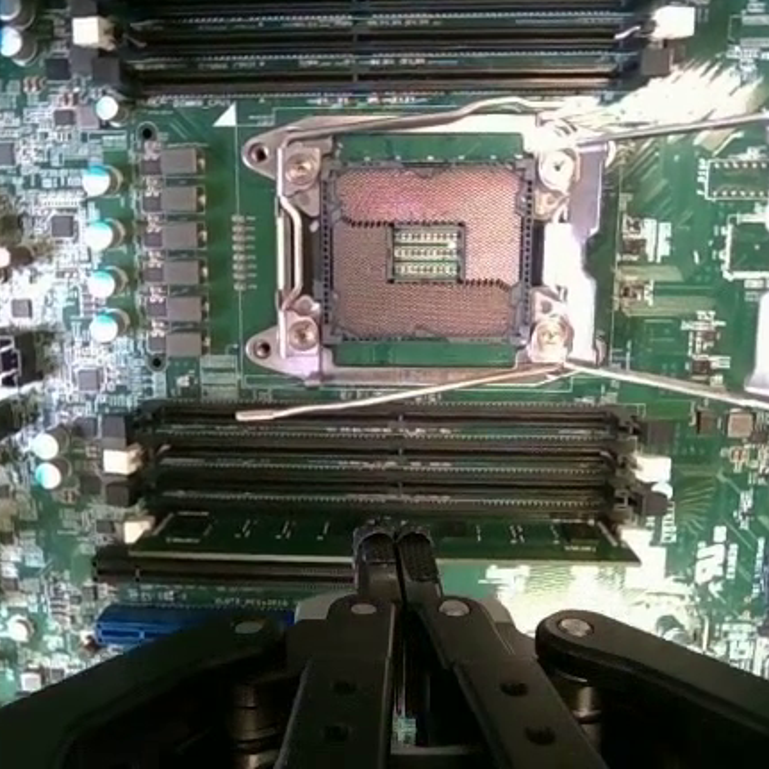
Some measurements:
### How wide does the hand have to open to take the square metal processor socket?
0.055m

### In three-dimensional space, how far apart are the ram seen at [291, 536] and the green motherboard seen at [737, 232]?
0.150m

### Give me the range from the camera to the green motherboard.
0.194m

